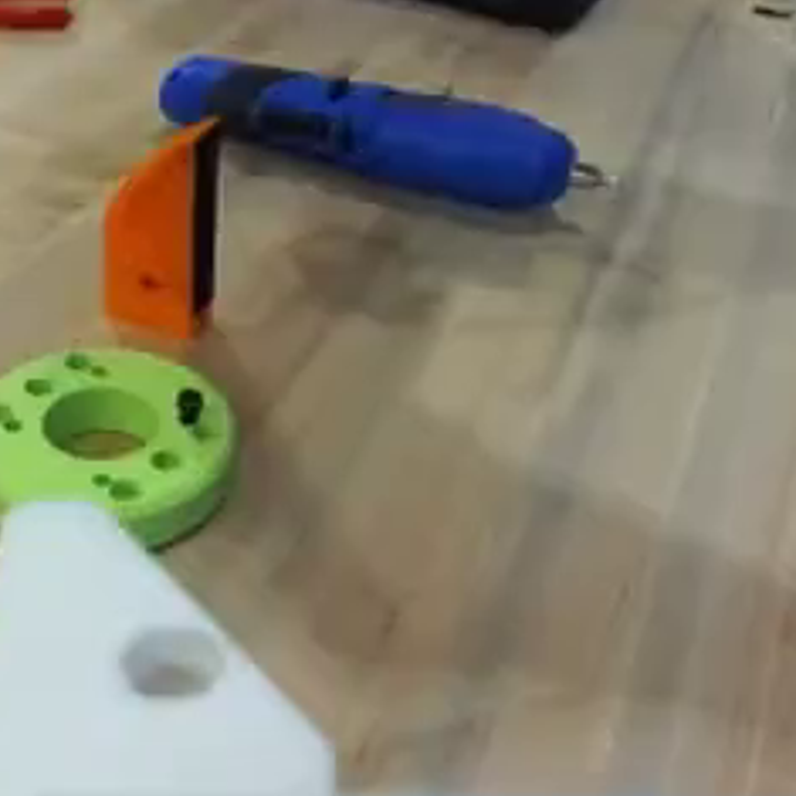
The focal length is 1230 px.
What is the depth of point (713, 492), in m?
0.440
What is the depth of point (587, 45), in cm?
78.1
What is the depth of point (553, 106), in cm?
70.2
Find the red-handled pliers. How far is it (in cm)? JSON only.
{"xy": [15, 1], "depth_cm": 74.8}
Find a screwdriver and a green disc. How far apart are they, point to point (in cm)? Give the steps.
Screwdriver: pixel (445, 147), depth ≈ 57.2 cm
Green disc: pixel (99, 425), depth ≈ 42.8 cm
Difference in the image plane ≈ 18.1 cm
Depth difference = 57.2 - 42.8 = 14.4 cm
Total distance = √(difference in the image plane² + depth difference²) = √(18.1² + 14.4²) = 23.1 cm
